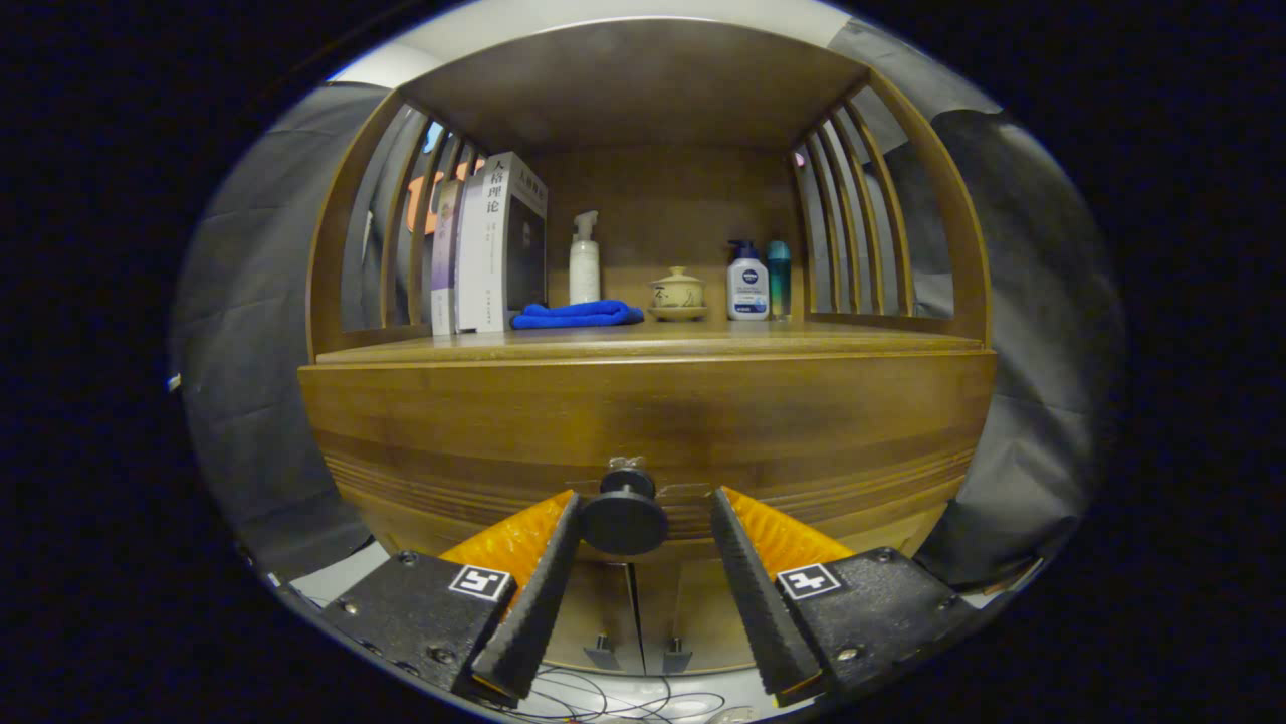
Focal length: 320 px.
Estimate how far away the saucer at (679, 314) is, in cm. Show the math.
Physical span ≈ 6.9 cm
Opposite edges: (651, 313), (705, 313)
Span in pixels = 705 - 651 = 54 px
Depth = focal length * physical span / span in pixels = 320 * 6.9 / 54 = 40.9 cm
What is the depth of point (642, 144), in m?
0.419
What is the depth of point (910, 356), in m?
0.126
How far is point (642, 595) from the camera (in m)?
0.162
